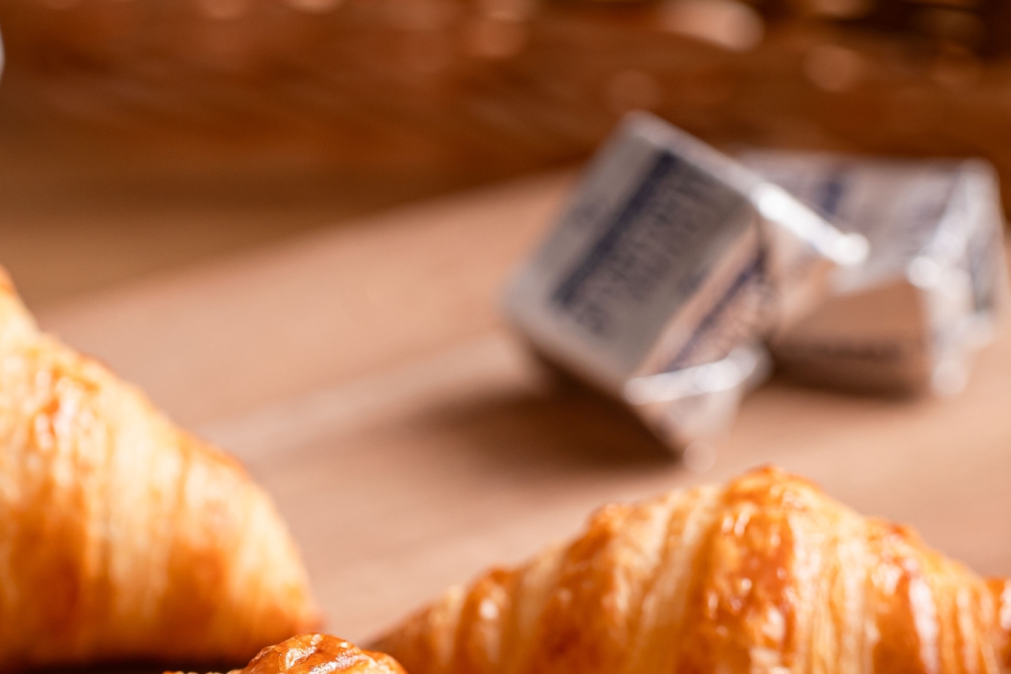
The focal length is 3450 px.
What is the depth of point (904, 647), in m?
0.42
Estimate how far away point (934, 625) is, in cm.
42.0
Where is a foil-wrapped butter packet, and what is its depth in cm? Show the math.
Position in the image: (674, 279)
Edges: (549, 360), (800, 203)
Size in pixels = sqrt((800 - 549)^2 + (360 - 203)^2) = 296 px
Physical size: about 4.4 cm
Depth = focal length * physical size / size in pixels = 3450 * 4.4 / 296 = 51.3 cm
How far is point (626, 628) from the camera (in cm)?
42.4
